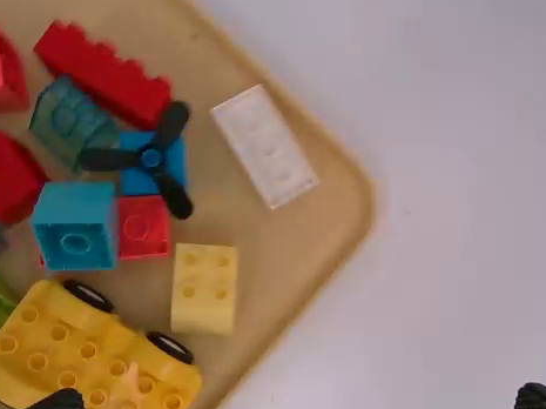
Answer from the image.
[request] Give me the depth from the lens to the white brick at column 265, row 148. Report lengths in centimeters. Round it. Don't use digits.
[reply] Twenty-five centimetres.
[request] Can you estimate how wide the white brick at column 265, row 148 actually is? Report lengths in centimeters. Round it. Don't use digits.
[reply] Three centimetres.
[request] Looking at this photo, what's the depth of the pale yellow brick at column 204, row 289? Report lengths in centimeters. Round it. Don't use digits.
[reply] Twenty-four centimetres.
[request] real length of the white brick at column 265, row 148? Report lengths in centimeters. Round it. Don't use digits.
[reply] Six centimetres.
